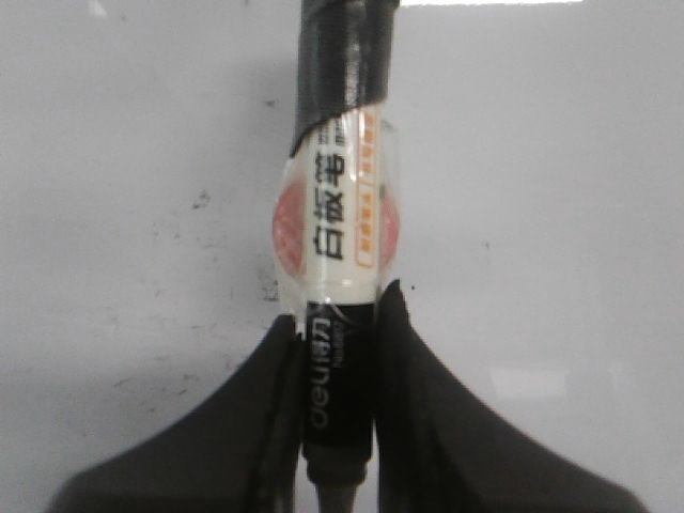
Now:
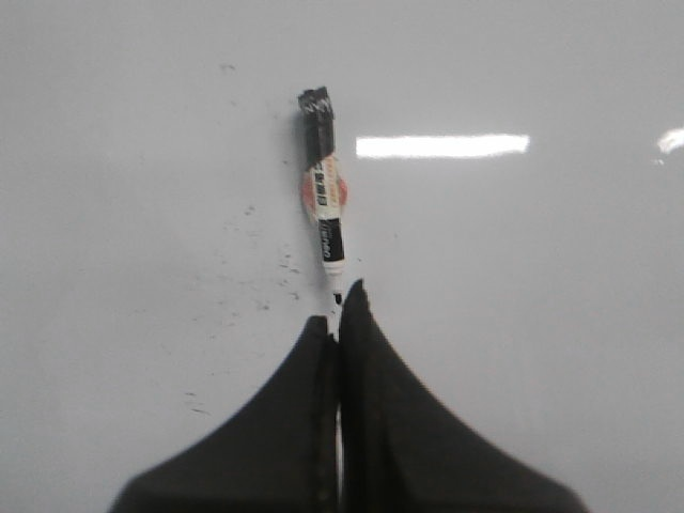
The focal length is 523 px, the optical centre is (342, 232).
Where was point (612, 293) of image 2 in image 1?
out of view
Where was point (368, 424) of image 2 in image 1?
on the gripper
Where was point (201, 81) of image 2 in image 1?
out of view
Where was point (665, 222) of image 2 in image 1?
out of view
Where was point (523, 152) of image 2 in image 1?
out of view
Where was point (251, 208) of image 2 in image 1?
[204, 198]
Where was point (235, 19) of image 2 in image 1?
out of view
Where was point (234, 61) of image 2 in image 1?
out of view
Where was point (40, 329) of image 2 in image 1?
out of view
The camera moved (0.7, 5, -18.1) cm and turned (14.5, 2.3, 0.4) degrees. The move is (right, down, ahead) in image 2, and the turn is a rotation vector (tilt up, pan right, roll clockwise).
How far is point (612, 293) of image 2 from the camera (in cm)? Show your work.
Match in image 1: out of view, so can't triangulate
Estimated depth: about 37.5 cm
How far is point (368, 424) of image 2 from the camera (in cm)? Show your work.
Match in image 1: it moves with the camera, so can't triangulate
Estimated depth: about 8.0 cm
